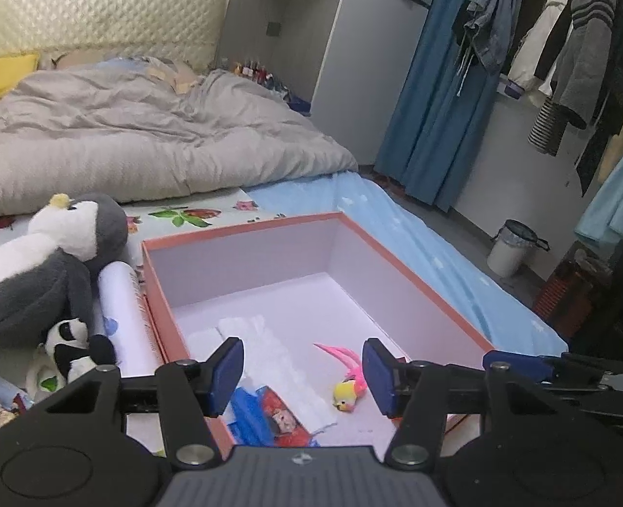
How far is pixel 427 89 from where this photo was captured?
212.9 cm

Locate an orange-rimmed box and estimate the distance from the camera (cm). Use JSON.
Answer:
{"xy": [427, 292], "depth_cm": 44.9}

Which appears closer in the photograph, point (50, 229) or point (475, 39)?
point (50, 229)

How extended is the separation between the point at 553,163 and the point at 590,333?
105.6 centimetres

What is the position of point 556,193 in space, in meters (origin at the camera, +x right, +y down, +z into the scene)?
(1.443, -0.357, 1.770)

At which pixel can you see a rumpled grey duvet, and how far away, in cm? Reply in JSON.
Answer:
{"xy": [110, 136], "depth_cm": 63.7}

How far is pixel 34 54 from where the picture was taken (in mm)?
1121

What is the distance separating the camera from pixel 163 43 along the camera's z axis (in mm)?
1529

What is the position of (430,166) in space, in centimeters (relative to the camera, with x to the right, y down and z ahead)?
(76.7, -56.0, 222.6)

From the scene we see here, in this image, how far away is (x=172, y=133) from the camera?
31.29 inches

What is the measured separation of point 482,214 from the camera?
7.241 feet

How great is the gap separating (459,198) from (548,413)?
2485 millimetres

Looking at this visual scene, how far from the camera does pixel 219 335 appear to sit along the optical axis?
457mm

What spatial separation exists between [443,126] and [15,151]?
2.17 metres

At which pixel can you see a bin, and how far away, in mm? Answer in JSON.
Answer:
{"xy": [512, 248], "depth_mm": 1846}

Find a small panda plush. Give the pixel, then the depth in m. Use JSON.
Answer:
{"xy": [79, 350], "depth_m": 0.327}

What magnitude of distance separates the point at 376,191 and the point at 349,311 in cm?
50.3

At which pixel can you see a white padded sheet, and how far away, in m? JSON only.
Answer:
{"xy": [276, 360], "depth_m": 0.445}

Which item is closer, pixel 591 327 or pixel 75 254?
pixel 75 254

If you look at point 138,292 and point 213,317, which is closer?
point 138,292

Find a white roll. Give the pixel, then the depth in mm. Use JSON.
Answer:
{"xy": [127, 316], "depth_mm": 378}

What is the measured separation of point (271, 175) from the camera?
31.83 inches

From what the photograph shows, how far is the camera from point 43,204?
1.682 feet
